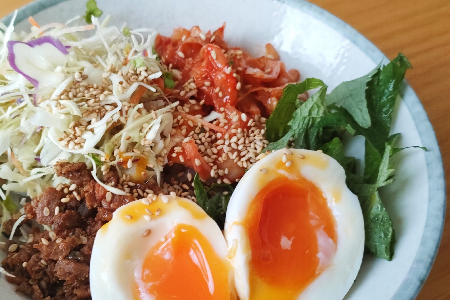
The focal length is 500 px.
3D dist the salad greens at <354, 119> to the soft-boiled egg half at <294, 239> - 4.7 centimeters
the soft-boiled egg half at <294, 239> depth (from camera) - 14.6 centimeters
